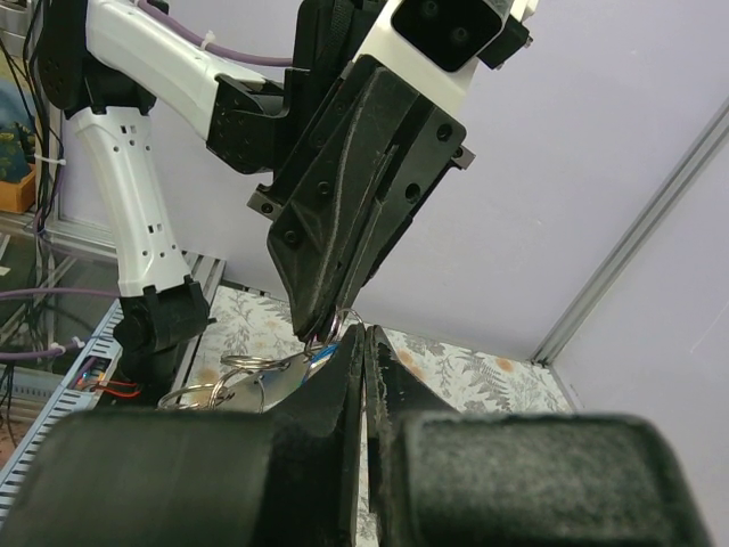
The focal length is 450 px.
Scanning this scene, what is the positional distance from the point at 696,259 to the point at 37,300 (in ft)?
3.331

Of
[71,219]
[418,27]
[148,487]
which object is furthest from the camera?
[71,219]

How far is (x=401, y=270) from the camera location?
0.880 metres

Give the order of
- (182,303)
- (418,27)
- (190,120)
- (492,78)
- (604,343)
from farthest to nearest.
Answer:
(604,343) > (492,78) > (182,303) > (190,120) > (418,27)

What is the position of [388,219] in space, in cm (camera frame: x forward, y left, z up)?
(19.6, -0.9, 2.6)

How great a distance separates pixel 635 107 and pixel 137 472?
0.896 meters

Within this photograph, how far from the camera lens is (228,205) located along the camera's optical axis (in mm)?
781

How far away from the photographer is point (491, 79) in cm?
70.0

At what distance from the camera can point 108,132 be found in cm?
44.0

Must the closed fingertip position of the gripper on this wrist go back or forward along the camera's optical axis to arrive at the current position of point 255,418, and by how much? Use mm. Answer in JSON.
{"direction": "back", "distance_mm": 115}

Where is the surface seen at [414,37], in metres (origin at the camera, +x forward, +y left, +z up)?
(0.204, -0.021, 0.111)

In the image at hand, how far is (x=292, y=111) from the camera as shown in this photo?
0.297 metres

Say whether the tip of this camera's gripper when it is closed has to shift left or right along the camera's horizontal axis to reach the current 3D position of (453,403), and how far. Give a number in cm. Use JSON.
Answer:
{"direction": "right", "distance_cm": 14.5}

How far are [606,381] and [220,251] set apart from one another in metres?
0.773

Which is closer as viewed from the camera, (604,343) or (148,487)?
(148,487)

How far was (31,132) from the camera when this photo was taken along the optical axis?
0.767m

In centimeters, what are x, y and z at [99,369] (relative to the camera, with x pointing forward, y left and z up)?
(55.1, 33.6, -11.4)

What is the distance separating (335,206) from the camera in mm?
184

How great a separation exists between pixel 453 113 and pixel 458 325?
78.5 cm

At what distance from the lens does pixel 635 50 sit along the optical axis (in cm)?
69.0

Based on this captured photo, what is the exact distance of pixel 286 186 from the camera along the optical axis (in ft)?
0.768

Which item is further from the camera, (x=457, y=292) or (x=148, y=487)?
(x=457, y=292)

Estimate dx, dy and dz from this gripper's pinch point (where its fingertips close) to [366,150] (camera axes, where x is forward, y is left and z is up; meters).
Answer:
(0.046, 0.000, 0.074)

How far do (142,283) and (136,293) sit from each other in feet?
0.050

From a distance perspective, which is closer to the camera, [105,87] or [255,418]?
[255,418]

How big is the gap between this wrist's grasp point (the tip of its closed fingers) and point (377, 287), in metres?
0.748

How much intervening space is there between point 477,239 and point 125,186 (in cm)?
60.7
